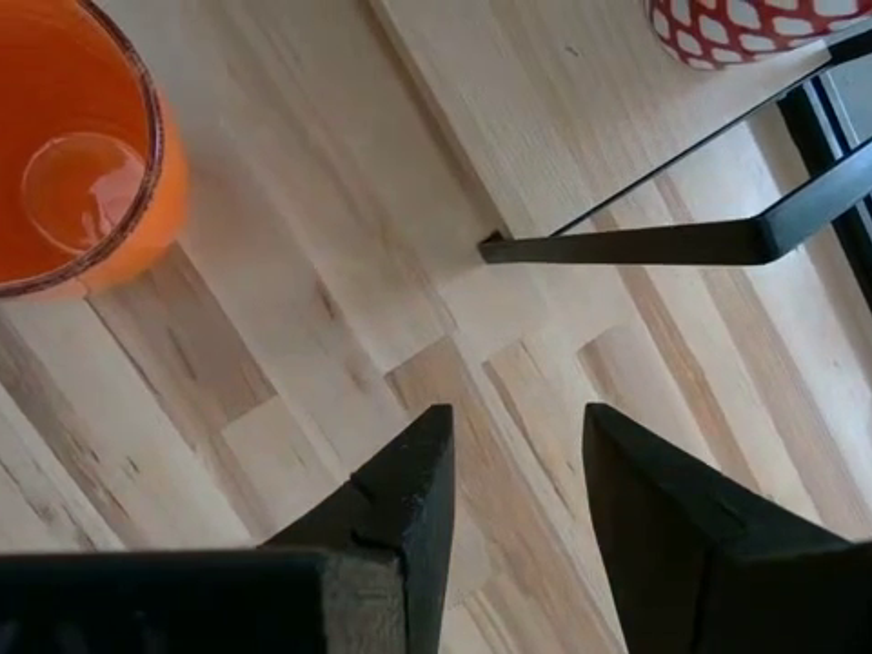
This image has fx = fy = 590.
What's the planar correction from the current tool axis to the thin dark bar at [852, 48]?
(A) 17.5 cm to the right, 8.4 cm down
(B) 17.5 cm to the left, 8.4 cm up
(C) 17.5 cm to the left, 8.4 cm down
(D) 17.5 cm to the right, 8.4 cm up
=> D
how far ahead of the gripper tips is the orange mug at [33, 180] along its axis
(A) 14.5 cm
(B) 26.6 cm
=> A
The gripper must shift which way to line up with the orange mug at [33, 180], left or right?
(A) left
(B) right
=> A
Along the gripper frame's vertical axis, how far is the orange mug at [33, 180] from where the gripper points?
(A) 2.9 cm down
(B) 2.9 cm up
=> B
